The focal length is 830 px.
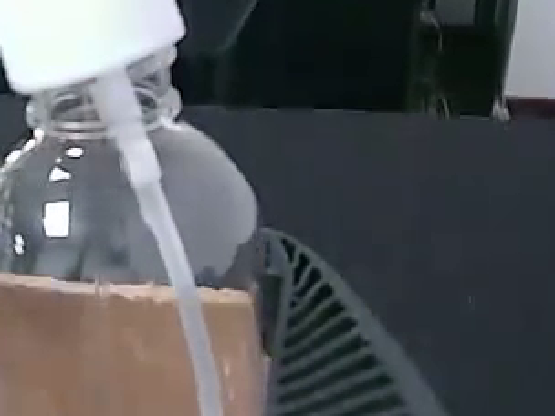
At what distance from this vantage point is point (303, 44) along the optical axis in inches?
75.82

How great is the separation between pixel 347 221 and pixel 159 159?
193mm

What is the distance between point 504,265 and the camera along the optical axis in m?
0.28

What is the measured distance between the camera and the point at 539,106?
2.02 meters

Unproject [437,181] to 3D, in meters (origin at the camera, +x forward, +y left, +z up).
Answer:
(0.320, -0.058, 0.010)

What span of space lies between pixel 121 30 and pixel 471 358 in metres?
0.18

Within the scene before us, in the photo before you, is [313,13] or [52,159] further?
[313,13]

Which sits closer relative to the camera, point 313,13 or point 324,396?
point 324,396

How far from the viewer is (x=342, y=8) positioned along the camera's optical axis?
188.9 centimetres

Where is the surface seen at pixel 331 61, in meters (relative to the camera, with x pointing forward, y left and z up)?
(1.961, -0.127, 0.345)

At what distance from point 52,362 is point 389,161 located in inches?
9.03

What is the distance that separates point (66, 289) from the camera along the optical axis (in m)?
0.11

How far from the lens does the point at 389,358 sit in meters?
0.10

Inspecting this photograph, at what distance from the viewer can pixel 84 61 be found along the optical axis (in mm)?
104

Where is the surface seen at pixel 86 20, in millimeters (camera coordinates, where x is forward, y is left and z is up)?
(103, 24, 24)

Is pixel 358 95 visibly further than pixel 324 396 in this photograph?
Yes

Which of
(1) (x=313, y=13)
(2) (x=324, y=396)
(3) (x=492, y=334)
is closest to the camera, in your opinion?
(2) (x=324, y=396)

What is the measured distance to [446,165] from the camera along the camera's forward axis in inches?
12.88

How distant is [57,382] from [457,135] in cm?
25.2

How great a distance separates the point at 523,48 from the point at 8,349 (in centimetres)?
202.0

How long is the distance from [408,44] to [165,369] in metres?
1.92

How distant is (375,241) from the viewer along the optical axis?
293mm

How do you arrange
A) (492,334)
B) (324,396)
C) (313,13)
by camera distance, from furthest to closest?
1. (313,13)
2. (492,334)
3. (324,396)
